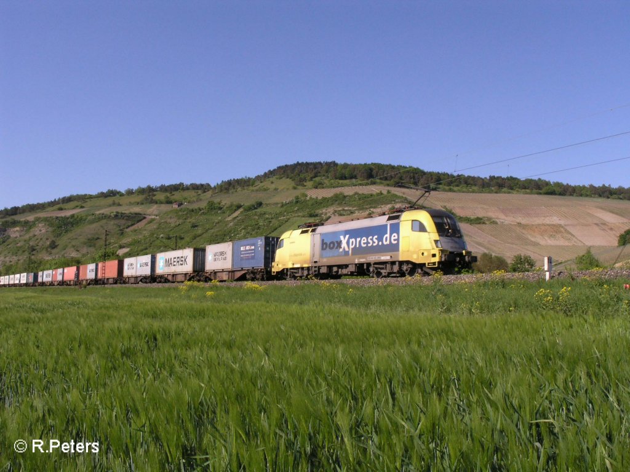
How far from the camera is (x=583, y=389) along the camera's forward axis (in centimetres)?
249

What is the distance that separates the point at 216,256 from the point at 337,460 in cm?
4714

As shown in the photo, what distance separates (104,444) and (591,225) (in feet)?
289

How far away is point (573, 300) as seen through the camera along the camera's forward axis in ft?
35.0

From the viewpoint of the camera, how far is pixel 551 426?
85.3 inches

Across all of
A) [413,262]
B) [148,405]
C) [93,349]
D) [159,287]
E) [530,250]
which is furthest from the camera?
[530,250]

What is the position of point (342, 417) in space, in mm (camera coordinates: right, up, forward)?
(129, -837, 2098)

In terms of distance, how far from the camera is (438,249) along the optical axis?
83.9 ft

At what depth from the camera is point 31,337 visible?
20.3 feet

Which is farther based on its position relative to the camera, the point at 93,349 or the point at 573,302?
the point at 573,302

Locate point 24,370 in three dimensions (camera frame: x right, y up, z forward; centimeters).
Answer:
(-261, -121, 410)

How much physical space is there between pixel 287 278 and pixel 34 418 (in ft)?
117

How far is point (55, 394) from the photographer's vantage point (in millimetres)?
3068

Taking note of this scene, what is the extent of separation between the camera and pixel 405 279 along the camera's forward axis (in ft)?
76.3

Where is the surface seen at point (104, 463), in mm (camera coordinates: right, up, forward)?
(-944, -1022, 2047)

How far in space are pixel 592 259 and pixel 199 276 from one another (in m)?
38.3

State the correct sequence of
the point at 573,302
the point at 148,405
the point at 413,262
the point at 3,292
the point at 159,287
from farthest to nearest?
the point at 3,292 > the point at 159,287 > the point at 413,262 > the point at 573,302 > the point at 148,405

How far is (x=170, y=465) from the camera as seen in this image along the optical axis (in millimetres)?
2025

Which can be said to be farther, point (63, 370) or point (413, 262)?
point (413, 262)

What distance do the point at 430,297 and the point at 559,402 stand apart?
12.7 meters

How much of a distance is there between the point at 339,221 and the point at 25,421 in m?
31.1

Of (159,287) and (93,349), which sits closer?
(93,349)

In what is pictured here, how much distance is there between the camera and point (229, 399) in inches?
105
